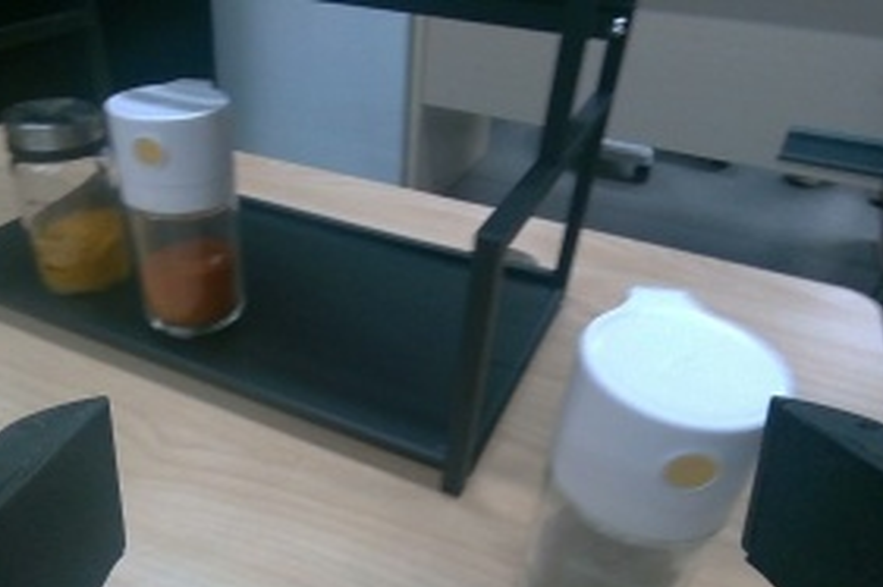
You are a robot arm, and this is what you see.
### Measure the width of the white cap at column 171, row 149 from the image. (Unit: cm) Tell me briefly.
About 5.5 cm across.

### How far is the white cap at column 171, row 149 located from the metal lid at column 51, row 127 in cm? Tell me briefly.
10.0 cm

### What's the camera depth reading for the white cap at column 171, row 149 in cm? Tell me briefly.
30.8 cm or so.

